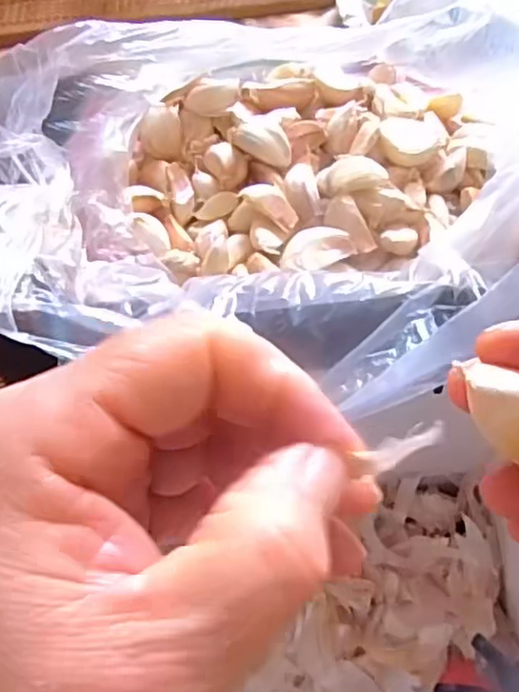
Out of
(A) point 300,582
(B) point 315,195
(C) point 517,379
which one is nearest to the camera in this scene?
(A) point 300,582

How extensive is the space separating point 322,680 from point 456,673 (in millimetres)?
54

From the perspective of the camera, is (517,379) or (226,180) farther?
(226,180)

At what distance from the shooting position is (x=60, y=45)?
25.7 centimetres

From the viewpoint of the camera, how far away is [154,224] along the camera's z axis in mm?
321

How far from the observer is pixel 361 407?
201 millimetres

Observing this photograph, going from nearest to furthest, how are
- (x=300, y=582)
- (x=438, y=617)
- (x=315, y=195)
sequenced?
(x=300, y=582) → (x=438, y=617) → (x=315, y=195)

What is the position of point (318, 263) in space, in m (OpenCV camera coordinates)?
(0.027, -0.039, 0.306)

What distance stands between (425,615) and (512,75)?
279 mm

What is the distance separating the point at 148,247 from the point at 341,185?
0.098m

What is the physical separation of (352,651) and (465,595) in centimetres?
5.3

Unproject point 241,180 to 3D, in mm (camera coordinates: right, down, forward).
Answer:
(-9, -85, 333)

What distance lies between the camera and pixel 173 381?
0.423 feet

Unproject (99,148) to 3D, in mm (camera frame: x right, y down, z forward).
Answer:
(-81, -100, 330)

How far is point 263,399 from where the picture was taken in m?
0.136

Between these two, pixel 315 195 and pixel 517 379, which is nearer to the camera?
pixel 517 379

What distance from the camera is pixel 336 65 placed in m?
0.354

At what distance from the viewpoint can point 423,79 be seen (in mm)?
359

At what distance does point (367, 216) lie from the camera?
323mm

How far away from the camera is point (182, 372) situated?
130mm

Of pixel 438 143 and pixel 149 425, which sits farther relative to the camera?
pixel 438 143

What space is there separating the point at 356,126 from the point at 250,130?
2.22 inches

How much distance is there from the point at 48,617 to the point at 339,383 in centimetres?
11.8
